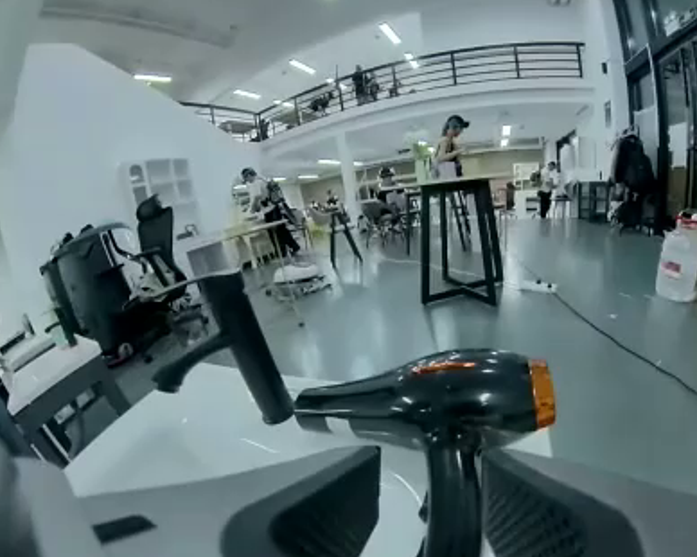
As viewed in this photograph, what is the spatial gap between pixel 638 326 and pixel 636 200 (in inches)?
128.94

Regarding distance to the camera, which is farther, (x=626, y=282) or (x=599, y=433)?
(x=626, y=282)

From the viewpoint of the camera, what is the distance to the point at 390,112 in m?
5.297

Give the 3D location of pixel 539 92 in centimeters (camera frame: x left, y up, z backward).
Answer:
(-323.0, 368.3, -373.7)

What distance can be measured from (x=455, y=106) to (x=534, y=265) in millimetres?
4250

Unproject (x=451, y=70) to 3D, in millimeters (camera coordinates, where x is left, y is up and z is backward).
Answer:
(-1738, 4249, -4532)

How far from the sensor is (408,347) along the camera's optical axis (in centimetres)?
126.1

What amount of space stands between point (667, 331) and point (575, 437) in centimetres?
94.1

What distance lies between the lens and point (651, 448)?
35.0 centimetres

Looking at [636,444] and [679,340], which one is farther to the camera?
[679,340]

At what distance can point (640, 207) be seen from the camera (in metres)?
2.364

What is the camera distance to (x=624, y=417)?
0.483 meters

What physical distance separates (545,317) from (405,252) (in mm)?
2223

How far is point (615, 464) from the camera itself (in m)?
0.380

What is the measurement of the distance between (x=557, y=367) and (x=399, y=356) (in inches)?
27.90

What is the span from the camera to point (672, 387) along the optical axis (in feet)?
1.518

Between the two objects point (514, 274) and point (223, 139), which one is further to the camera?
point (223, 139)

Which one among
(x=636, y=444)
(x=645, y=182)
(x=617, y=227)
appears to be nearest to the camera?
(x=636, y=444)

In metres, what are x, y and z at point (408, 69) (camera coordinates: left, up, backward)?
(-0.953, 4.430, -4.960)

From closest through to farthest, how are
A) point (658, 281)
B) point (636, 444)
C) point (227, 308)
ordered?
point (227, 308), point (636, 444), point (658, 281)

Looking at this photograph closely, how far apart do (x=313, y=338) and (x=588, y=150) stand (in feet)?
18.315

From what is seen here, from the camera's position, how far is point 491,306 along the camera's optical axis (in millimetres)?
1440

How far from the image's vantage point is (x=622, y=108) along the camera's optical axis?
245.0 cm
